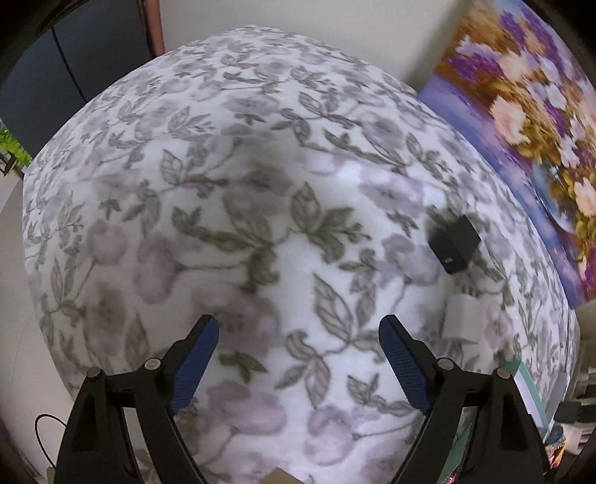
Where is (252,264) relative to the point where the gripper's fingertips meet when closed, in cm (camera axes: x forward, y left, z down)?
(5.1, 3.5, -2.8)

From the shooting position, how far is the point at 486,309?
0.189 metres

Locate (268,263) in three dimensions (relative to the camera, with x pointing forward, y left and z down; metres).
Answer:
(0.183, 0.023, 0.006)

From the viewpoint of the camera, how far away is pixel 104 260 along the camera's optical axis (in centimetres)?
16.6

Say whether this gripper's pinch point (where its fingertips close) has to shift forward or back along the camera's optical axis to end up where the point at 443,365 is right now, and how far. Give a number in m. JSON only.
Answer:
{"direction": "back", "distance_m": 0.063}

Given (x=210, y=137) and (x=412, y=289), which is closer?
(x=412, y=289)

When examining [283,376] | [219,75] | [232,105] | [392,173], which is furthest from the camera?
[219,75]

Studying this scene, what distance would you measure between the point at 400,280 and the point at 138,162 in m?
0.304

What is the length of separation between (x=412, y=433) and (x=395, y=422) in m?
0.029

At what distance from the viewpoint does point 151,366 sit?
6.6cm

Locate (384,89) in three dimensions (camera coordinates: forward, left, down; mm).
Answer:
(287, -146, -279)

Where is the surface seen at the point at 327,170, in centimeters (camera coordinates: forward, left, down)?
(21.1, -3.0, -8.3)

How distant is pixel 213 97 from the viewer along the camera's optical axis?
24.3cm

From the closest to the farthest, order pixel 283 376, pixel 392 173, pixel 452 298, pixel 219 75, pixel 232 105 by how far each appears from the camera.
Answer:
pixel 283 376 < pixel 452 298 < pixel 392 173 < pixel 232 105 < pixel 219 75

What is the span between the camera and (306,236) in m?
0.193

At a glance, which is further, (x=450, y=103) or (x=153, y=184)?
(x=450, y=103)

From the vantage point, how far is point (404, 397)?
159 mm

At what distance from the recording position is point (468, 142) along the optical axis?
27.5cm

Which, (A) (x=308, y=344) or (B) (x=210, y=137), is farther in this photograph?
(B) (x=210, y=137)

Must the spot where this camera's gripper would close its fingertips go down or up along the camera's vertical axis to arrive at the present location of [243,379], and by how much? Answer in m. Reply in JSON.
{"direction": "down", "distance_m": 0.060}

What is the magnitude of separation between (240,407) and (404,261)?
0.189m

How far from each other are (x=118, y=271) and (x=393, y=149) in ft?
1.072

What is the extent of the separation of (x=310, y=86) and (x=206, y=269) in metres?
0.285

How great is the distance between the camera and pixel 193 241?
181 mm

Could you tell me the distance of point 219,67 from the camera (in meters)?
0.271

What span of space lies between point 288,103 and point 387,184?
6.48 inches

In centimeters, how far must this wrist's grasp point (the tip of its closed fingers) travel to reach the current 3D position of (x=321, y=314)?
5.0
